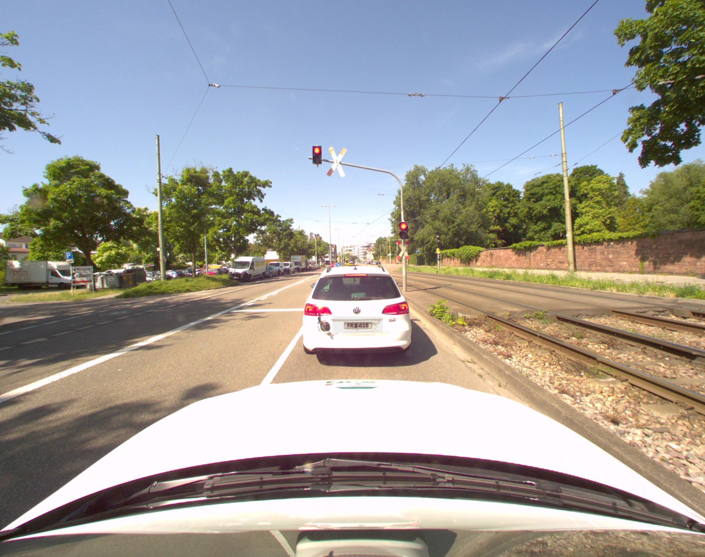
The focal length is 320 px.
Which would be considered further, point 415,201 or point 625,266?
point 415,201

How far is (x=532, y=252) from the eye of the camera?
25721 mm

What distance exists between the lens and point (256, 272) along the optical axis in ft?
106

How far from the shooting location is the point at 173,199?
76.2 ft

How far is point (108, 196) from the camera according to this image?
69.4 ft

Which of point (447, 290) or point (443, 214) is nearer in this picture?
point (447, 290)

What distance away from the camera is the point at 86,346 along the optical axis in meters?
6.15

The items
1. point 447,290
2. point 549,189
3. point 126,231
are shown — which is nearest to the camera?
point 447,290

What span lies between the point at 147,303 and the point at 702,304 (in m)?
19.0

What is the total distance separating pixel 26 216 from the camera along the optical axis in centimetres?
2049

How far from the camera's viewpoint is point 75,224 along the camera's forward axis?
951 inches

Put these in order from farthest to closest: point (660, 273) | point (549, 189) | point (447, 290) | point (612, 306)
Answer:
point (549, 189)
point (660, 273)
point (447, 290)
point (612, 306)

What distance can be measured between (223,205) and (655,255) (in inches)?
1277

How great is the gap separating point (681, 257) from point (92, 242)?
36.7 meters

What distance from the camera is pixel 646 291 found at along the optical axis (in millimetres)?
9678

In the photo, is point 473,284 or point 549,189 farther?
point 549,189

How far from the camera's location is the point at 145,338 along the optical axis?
21.2 feet

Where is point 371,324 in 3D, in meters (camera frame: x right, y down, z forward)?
(0.26, 0.62, 4.46)

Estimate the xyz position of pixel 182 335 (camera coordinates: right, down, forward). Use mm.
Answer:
(-3691, 1208, 6869)

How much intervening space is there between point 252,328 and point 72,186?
21.8 m

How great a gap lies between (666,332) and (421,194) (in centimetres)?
5130

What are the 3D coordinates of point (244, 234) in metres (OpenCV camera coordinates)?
(-11.63, -4.72, 33.51)

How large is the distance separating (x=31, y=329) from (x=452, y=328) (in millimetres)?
11653
